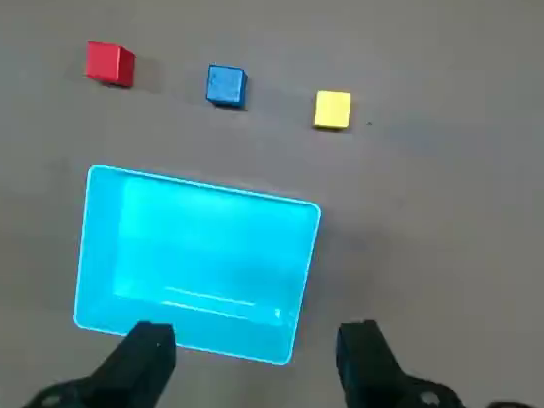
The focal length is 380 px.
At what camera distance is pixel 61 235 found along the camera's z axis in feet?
2.108

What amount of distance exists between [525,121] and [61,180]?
2.440ft

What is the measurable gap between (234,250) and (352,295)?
0.211m

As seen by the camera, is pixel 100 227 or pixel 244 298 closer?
pixel 100 227

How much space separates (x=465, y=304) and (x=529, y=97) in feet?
1.131

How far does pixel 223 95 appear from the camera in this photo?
1.800ft

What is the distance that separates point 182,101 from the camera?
0.601 m

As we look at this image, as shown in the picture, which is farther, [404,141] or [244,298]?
[244,298]

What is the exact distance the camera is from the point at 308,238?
58.0cm

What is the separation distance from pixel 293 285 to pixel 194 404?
0.287 metres

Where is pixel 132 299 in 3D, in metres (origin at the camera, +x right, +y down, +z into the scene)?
(-0.235, 0.162, 0.648)

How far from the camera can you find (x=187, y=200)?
2.039 feet

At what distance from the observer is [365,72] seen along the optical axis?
1.906 feet

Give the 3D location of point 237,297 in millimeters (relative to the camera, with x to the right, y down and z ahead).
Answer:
(-58, 158, 642)

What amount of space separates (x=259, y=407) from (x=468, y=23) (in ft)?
2.348

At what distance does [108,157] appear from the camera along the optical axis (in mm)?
620

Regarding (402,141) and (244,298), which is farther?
(244,298)

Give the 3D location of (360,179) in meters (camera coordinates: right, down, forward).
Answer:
(0.141, -0.039, 0.604)

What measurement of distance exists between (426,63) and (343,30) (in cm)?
13.6

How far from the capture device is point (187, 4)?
1.903ft

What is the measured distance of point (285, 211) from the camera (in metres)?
0.616
